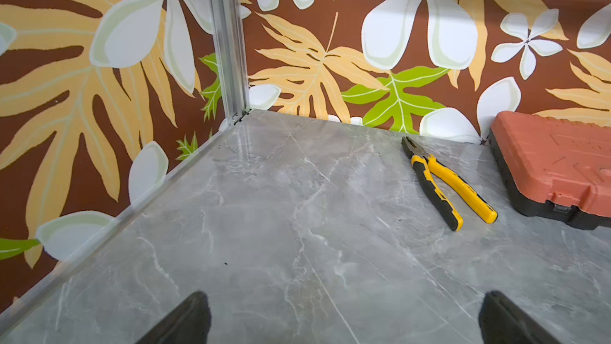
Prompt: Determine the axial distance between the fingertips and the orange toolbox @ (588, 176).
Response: 21 cm

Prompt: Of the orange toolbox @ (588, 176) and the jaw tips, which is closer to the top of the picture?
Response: the orange toolbox @ (588, 176)

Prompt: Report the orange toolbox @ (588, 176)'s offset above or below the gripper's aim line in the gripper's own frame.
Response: 8 cm down

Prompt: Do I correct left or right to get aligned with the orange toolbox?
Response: right

